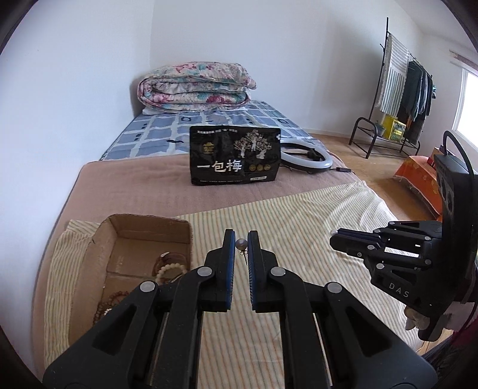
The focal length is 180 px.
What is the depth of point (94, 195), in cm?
38.1
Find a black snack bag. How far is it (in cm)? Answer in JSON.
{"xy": [224, 154], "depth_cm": 44.7}
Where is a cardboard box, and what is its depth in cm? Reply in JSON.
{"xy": [125, 247], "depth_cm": 28.2}
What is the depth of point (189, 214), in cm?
38.1
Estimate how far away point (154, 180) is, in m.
0.465
